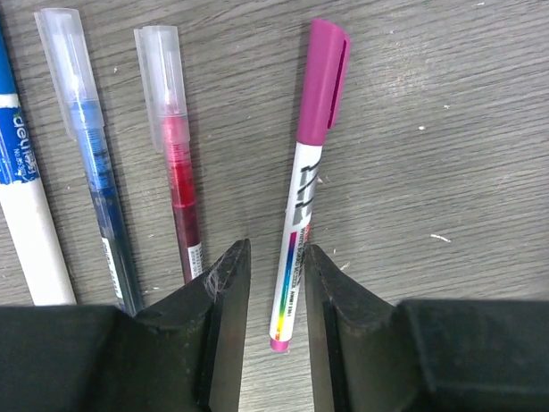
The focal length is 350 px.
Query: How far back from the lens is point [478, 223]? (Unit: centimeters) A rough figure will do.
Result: roughly 15 cm
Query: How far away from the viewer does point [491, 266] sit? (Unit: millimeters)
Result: roughly 158 mm
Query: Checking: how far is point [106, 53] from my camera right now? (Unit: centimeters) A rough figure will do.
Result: roughly 13 cm
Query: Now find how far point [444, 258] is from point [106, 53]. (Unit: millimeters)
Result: roughly 162 mm
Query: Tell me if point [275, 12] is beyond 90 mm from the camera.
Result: yes
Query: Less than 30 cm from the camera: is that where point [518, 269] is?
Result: yes
